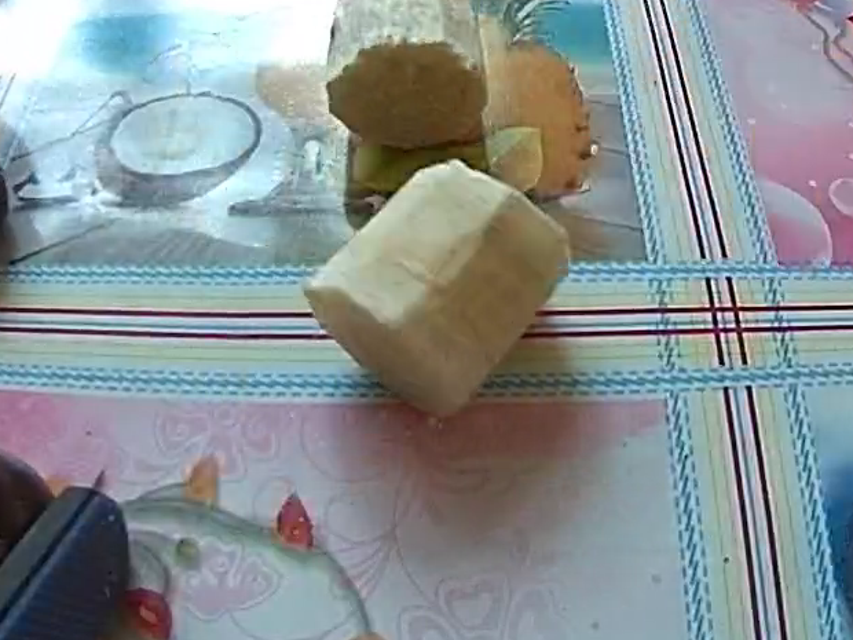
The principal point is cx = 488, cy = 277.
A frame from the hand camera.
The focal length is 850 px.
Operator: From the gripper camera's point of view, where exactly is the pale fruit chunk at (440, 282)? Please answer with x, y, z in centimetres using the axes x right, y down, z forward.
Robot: -0.5, 0.3, 10.5
